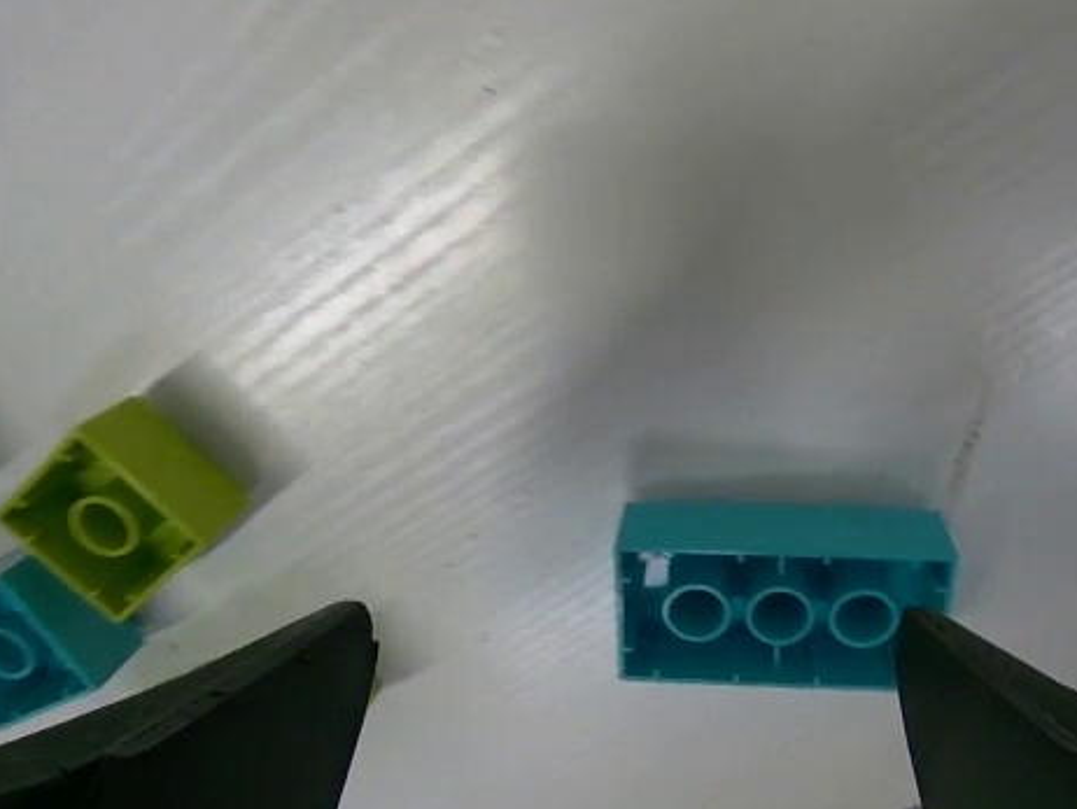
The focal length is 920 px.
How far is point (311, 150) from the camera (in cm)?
16.5
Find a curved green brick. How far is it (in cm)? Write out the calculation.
Pixel: (124, 504)
Edge pixels: (61, 576), (186, 441)
Apparent size = √((186 - 61)² + (576 - 441)²) = 184 px
Real size ≈ 3.6 cm
Distance from the camera = focal length × real size / apparent size = 920 × 3.6 / 184 = 18.0 cm
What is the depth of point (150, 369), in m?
0.19
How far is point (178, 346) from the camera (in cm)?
18.3
